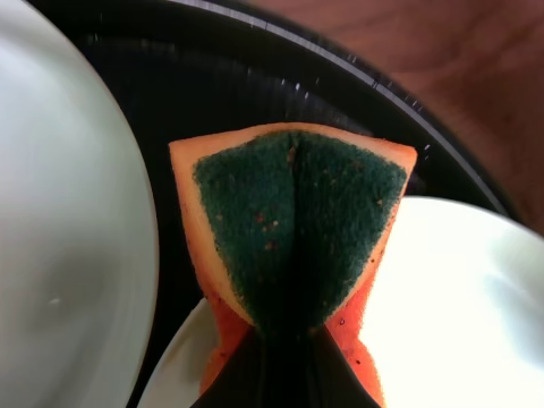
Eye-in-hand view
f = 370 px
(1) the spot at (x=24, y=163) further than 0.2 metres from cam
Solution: no
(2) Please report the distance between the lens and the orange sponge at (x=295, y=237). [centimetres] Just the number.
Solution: 7.5
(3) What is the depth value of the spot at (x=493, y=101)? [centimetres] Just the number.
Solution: 19.8
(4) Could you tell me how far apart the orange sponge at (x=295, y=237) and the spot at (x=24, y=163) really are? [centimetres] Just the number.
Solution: 9.8
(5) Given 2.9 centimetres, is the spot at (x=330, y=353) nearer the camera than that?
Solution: no
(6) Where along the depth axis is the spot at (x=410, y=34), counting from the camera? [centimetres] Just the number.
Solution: 19.8
